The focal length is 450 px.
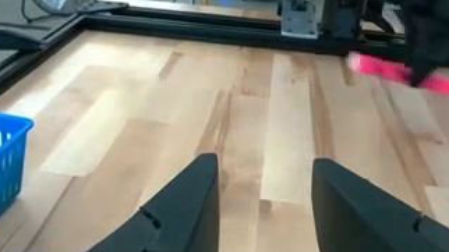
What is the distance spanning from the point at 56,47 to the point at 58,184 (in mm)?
271

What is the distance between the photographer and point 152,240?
0.07 m

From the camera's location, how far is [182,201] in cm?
8.1

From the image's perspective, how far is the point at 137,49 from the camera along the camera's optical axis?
1.914 ft

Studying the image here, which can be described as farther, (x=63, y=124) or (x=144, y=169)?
(x=63, y=124)

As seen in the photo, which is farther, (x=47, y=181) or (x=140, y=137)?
(x=140, y=137)

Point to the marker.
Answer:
(401,74)

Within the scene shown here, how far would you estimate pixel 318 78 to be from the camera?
537mm

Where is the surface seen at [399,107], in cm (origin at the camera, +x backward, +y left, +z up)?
(-48.4, -18.9, 2.0)

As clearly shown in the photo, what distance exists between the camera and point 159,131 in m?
0.42

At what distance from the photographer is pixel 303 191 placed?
354 mm

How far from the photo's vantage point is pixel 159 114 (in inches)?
17.46

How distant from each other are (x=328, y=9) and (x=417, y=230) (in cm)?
56.2

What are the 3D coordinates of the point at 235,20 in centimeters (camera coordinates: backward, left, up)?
(-65.5, -1.8, 15.6)

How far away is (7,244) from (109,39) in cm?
37.2

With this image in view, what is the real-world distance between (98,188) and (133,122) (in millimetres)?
99

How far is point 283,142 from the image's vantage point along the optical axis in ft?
1.35

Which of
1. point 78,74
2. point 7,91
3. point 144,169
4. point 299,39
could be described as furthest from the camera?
point 299,39
